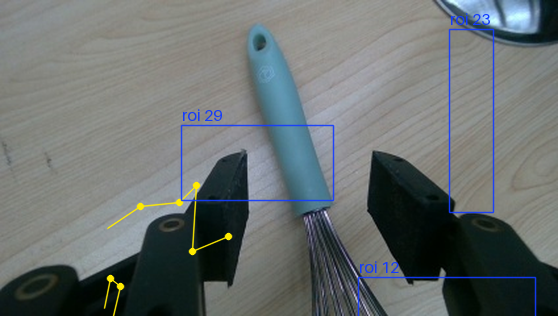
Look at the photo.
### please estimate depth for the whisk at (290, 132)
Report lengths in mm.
157

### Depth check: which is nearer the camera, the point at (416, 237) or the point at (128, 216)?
point at (416, 237)

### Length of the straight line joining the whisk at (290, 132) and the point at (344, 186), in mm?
50

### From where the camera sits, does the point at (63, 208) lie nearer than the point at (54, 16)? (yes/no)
Yes.

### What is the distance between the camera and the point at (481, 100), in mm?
192

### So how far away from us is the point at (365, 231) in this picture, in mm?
171

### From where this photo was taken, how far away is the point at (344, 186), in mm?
176

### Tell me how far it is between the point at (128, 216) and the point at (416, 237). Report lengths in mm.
157

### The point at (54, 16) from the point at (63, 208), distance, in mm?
133

